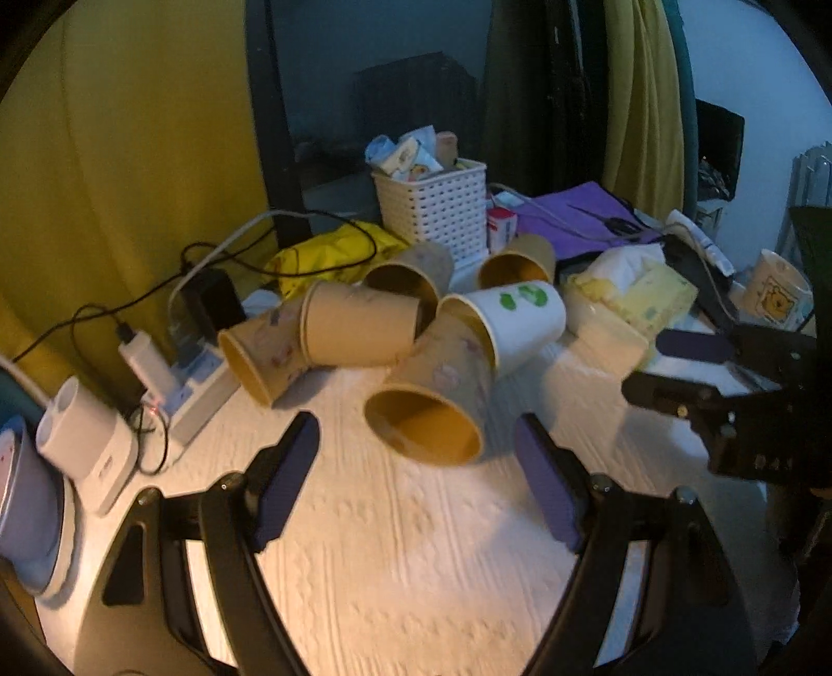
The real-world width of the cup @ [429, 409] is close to 5.9 cm.
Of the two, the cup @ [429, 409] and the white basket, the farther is the white basket.
